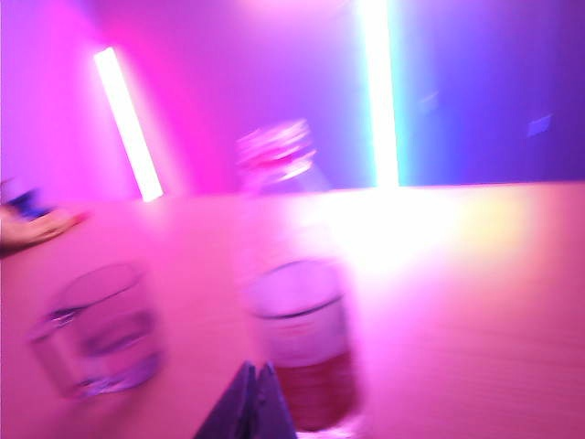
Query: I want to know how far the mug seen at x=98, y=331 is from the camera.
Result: The depth is 36.4cm.
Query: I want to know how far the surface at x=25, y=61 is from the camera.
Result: The depth is 192.8cm.
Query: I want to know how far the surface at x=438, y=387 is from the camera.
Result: The depth is 33.4cm.
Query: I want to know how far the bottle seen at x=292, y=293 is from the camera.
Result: The depth is 23.4cm.
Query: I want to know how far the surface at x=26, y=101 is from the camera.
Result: The depth is 196.4cm.
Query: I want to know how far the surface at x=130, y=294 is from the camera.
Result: The depth is 37.3cm.
